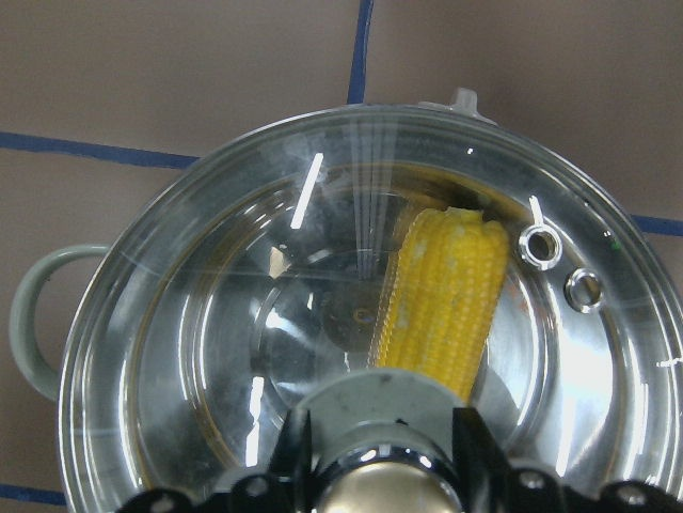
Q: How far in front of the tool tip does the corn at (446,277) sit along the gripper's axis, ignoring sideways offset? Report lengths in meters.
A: Roughly 0.069 meters.
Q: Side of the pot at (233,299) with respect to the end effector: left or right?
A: Left.
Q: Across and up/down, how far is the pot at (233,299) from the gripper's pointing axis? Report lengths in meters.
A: Left: 0.070 meters / up: 0.026 meters.
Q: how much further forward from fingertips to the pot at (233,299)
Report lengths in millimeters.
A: Roughly 98 millimeters.
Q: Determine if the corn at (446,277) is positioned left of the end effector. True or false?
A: False.
